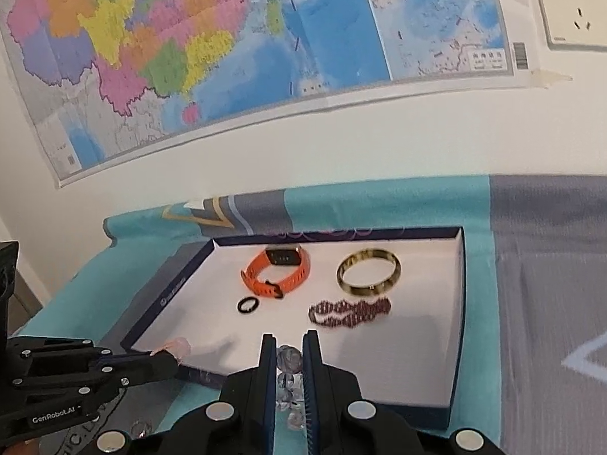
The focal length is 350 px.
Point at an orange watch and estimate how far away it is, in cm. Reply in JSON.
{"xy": [272, 257], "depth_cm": 38.5}
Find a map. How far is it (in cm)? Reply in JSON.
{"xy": [165, 2], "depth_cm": 35.2}
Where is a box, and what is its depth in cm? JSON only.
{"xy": [402, 357], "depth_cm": 24.2}
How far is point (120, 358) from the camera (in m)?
0.21
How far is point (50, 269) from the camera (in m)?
1.10
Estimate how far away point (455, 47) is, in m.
0.27
